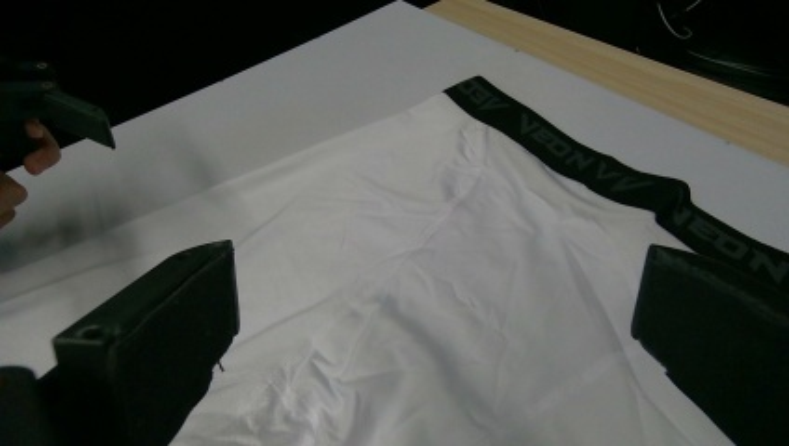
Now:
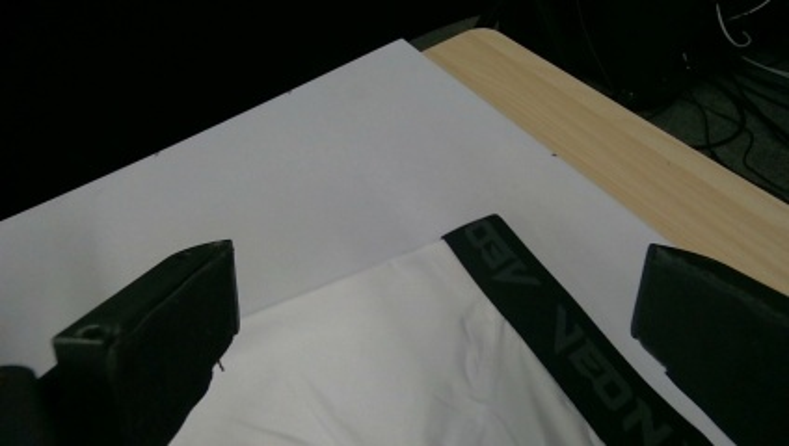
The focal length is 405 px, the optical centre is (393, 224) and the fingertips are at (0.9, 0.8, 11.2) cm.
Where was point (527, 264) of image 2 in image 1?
[500, 98]
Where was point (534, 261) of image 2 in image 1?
[505, 96]
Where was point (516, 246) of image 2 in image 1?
[493, 90]
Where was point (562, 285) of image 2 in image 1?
[525, 105]
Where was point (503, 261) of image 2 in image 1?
[484, 99]
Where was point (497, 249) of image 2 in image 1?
[480, 93]
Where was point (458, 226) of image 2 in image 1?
[453, 84]
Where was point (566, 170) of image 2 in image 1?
[527, 57]
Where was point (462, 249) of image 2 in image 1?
[457, 96]
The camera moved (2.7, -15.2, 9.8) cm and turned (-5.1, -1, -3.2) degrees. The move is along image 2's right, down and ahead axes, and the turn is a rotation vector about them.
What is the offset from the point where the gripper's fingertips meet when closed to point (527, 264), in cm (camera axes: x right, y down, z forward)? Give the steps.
Match in image 1: (500, 98)
Lens distortion: small
Without the rotation = (500, 98) rotated by (5.1, 1, 3.2) degrees = (519, 63)
Parallax in y = 63 - 264 = -201 px
Pixels from centre = 63 - 224 = -161 px
Depth = (focal length · move down - pixels from centre · move ahead) / parallax = (405 · (-15.2) - (-161) · 9.8) / (-201) = (-6156 - (-1577.8)) / (-201) = -4578.2 / (-201) = 22.8 cm
Right of the camera = (x - centre x) · depth / focal length = (527 - 393) · 22.8 / 405 = 7.5 cm
Down from the camera = (y - centre y) · depth / focal length = (264 - 224) · 22.8 / 405 = 2.3 cm
Offset = (right, down, depth) - fingertips = (7.5, 2.3, 22.8) - (0.9, 0.8, 11.2) = (6.6, 1.5, 11.6) cm
Between the fingers? no
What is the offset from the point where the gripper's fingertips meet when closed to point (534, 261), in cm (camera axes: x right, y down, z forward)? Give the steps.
Match in image 1: (505, 96)
Lens distortion: small
Without the rotation = (505, 96) rotated by (5.1, 1, 3.2) degrees = (525, 61)
Parallax in y = 61 - 261 = -200 px
Pixels from centre = 61 - 224 = -163 px
Depth = (focal length · move down - pixels from centre · move ahead) / parallax = (405 · (-15.2) - (-163) · 9.8) / (-200) = (-6156 - (-1597.4)) / (-200) = -4558.6 / (-200) = 22.8 cm
Right of the camera = (x - centre x) · depth / focal length = (534 - 393) · 22.8 / 405 = 7.9 cm
Down from the camera = (y - centre y) · depth / focal length = (261 - 224) · 22.8 / 405 = 2.1 cm
Offset = (right, down, depth) - fingertips = (7.9, 2.1, 22.8) - (0.9, 0.8, 11.2) = (7.0, 1.3, 11.6) cm
Between the fingers? no
